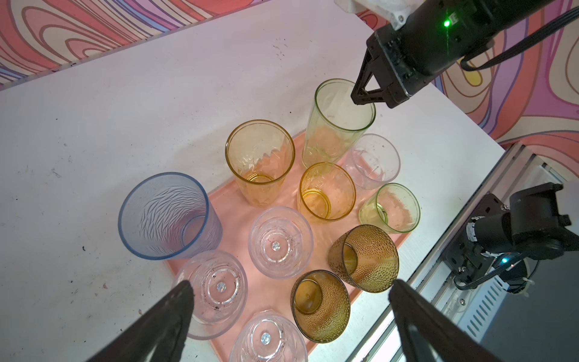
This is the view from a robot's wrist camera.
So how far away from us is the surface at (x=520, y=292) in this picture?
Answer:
36.3 centimetres
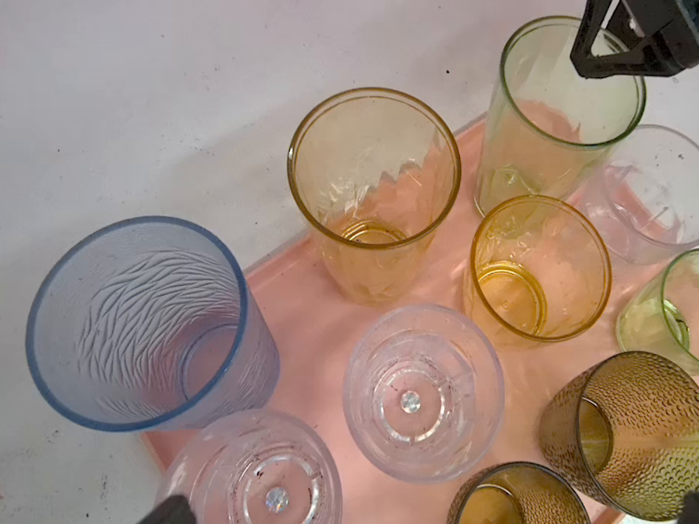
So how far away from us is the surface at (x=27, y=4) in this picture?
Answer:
46.0 centimetres
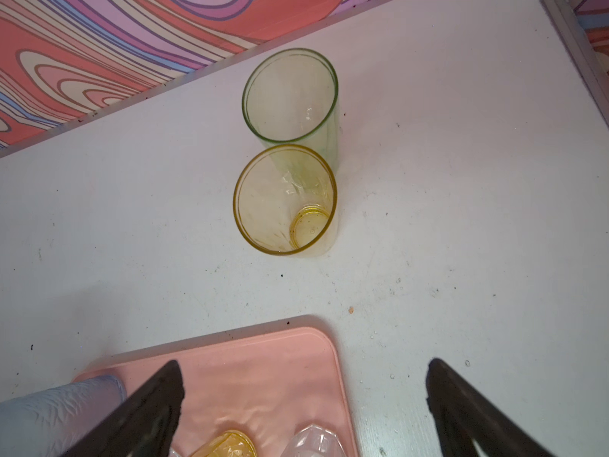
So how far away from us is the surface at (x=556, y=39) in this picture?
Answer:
32.0 centimetres
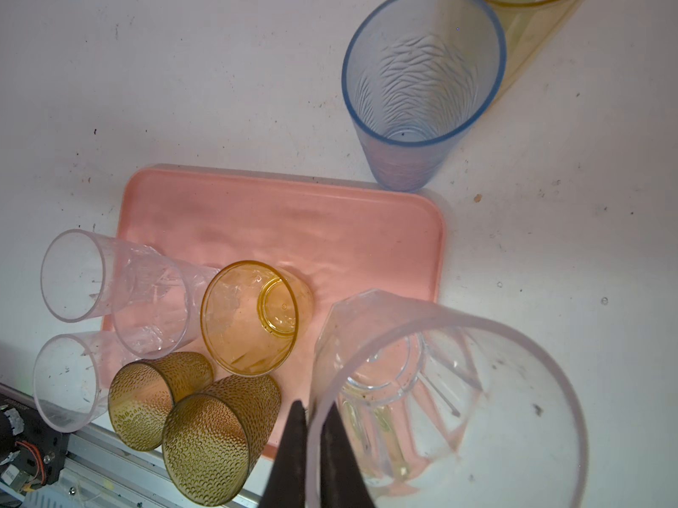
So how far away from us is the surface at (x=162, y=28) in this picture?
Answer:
36.3 centimetres
